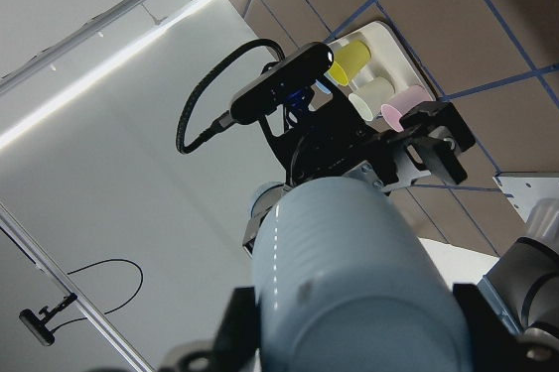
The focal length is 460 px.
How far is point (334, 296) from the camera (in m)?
0.133
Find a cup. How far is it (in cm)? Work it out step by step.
Location: (413, 95)
Edges: (387, 123), (422, 87)
Size in pixels = √((422 − 387)² + (123 − 87)²) = 50 px
Actual size ≈ 10.1 cm
Distance = focal length × actual size ÷ size in pixels = 460 × 10.1 ÷ 50 = 92.9 cm
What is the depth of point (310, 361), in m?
0.133
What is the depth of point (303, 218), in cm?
17.8
